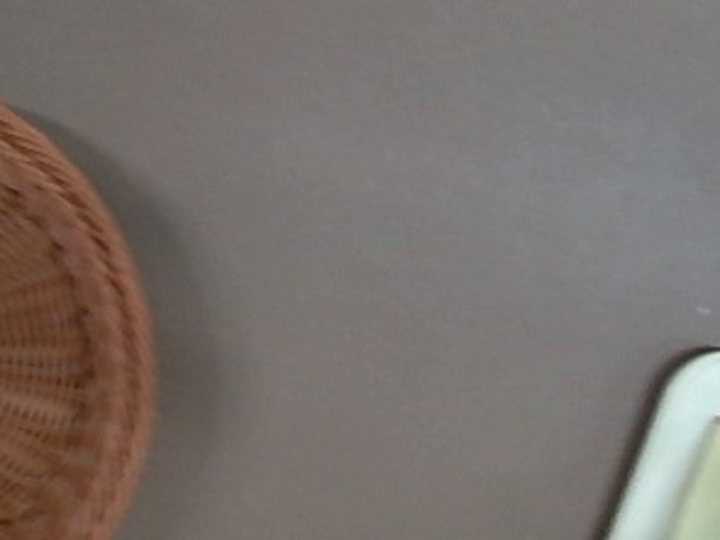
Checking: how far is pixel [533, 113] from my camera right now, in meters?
Depth: 0.499 m.

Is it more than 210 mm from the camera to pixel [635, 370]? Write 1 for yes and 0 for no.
1

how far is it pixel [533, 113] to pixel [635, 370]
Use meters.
My estimate is 0.147 m.

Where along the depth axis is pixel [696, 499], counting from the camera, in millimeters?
Close to 528 mm.

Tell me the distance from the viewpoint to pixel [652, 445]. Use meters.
Pixel [652, 445] sits about 0.522 m away.

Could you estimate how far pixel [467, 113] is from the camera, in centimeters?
Looks like 49.6 cm.

